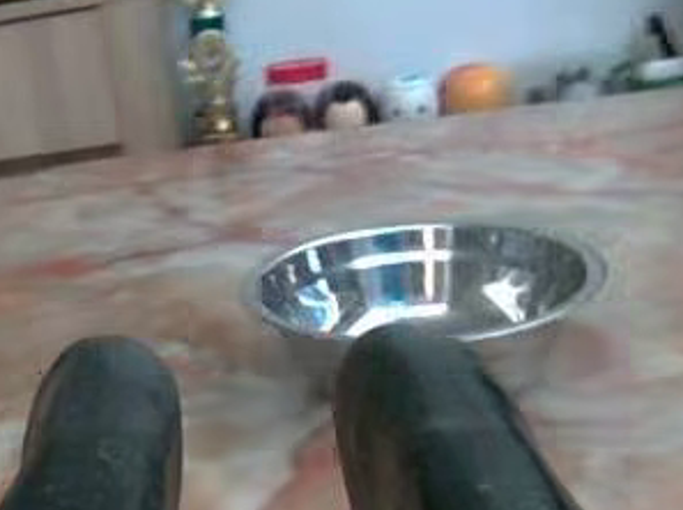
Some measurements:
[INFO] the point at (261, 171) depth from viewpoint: 0.814 m.
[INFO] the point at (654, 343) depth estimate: 0.427 m.
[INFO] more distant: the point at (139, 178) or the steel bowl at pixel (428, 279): The point at (139, 178).
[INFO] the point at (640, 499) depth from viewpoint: 0.313 m.
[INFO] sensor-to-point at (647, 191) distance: 0.650 m.
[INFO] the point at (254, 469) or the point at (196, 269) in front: The point at (254, 469).
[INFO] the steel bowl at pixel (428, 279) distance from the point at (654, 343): 0.100 m.
